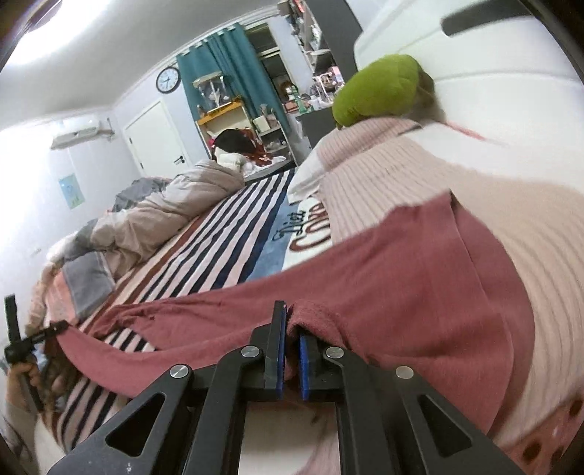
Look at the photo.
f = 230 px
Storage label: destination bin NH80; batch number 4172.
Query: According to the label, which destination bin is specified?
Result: The specified destination bin is NH80.
Query: what is distance of the spot seen at (x=458, y=175) to the camera
Result: 265 millimetres
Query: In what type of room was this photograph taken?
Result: A bedroom
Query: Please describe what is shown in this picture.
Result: A black gripper is at a mauve piece of fabric spread over a bed with striped bedding, while another gripper is visible at the left, and a door, a wall clock, a teal curtain and cluttered shelves appear in the background.
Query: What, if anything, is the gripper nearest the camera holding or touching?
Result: A mauve piece of fabric
